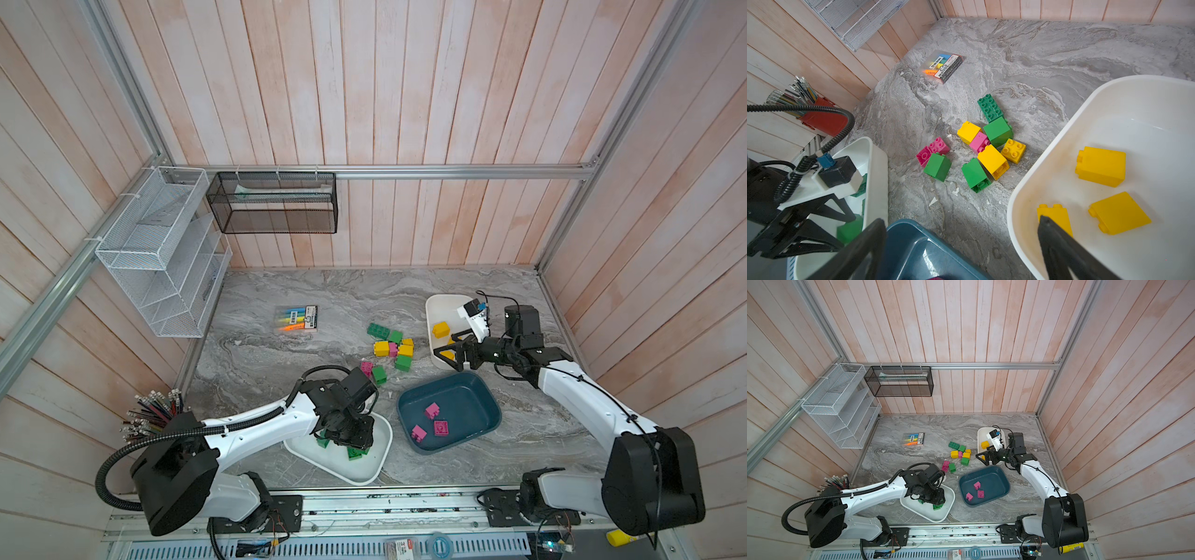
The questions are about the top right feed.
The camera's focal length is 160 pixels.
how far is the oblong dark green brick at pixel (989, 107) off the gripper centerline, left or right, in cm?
Right by 6.3 cm.
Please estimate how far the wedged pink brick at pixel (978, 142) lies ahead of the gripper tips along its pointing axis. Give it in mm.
181 mm.
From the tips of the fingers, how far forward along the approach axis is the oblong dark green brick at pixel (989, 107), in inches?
9.7 in.
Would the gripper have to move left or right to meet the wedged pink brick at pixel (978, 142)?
Right.
